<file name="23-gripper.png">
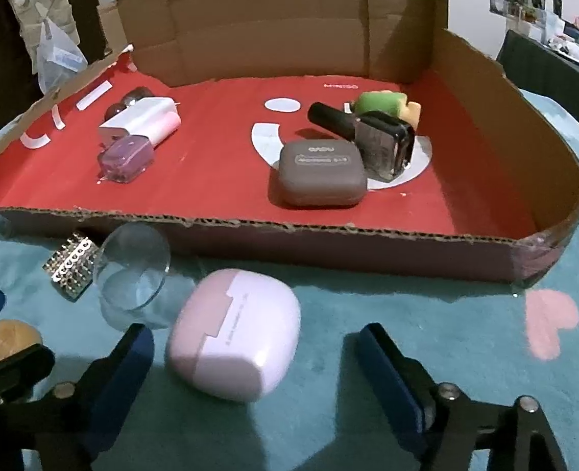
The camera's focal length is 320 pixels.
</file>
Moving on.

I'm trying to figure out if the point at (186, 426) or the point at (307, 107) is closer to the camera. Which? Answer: point at (186, 426)
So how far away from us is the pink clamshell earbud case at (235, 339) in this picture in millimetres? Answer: 100
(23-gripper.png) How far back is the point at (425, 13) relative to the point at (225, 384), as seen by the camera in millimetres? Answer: 143
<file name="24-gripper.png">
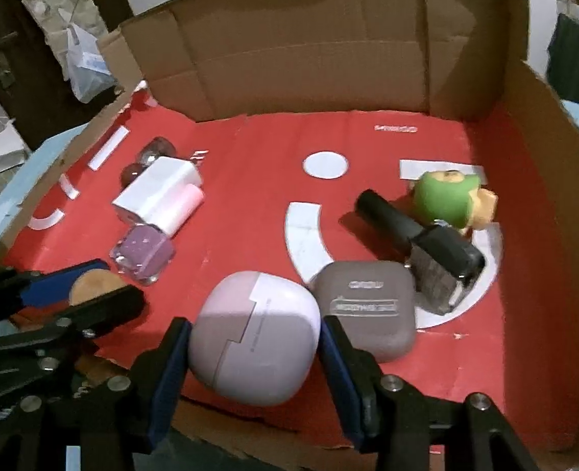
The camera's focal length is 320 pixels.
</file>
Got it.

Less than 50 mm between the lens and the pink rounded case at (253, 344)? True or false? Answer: False.
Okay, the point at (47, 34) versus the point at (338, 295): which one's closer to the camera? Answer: point at (338, 295)
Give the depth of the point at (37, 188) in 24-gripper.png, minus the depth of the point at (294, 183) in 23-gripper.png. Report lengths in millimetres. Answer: 25
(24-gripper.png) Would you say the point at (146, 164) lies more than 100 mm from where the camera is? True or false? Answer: True.
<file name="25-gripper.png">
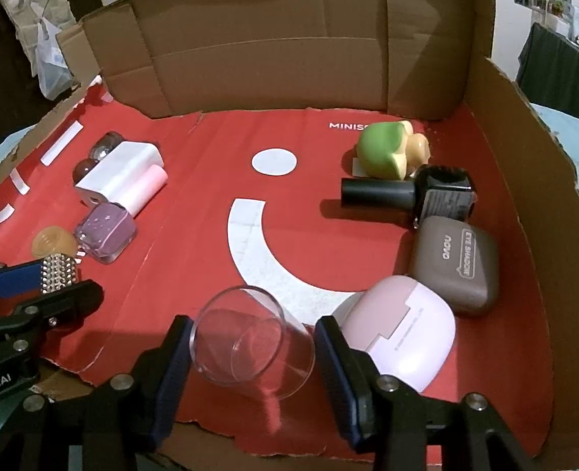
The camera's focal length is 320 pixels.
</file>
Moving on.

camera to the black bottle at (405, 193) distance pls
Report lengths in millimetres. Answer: 157
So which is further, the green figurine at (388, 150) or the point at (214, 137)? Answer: point at (214, 137)
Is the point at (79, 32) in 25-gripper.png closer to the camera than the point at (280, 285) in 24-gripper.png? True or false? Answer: False.
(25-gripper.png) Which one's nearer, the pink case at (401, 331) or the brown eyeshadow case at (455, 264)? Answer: pink case
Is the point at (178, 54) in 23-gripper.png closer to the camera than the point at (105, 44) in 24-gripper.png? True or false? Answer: False.
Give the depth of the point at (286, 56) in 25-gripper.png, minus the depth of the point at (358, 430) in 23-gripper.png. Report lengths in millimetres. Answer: 133
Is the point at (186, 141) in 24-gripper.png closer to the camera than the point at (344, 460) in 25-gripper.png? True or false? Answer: False.
